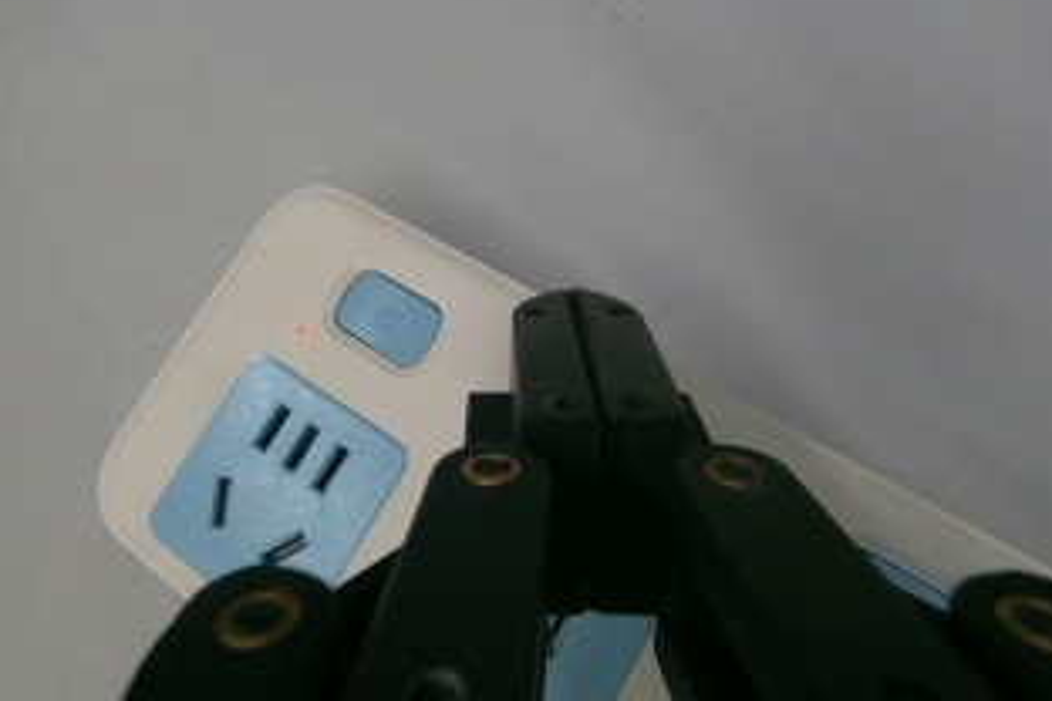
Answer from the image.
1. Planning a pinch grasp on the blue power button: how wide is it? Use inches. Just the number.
0.4
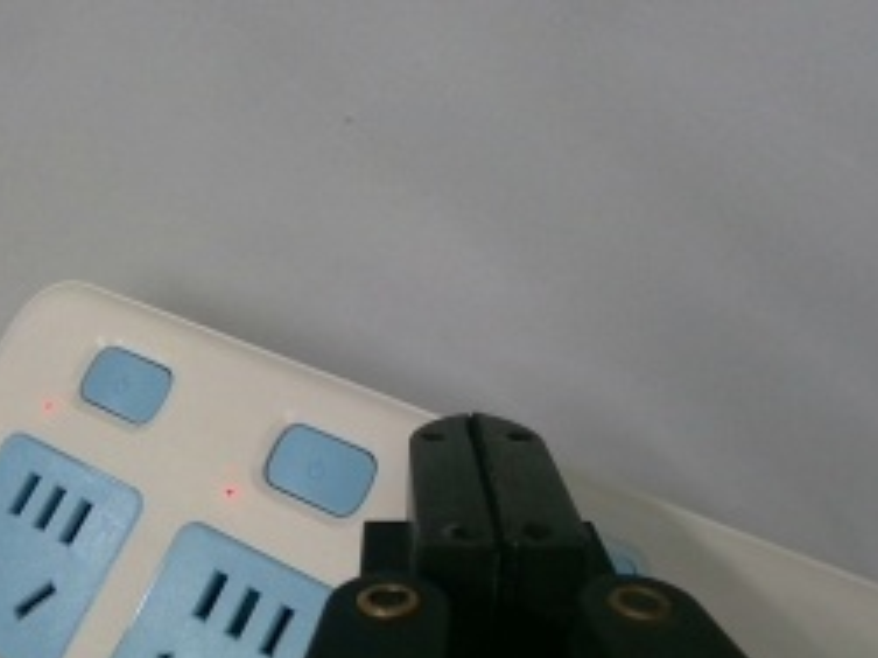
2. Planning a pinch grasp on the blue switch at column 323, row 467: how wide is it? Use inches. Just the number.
0.4
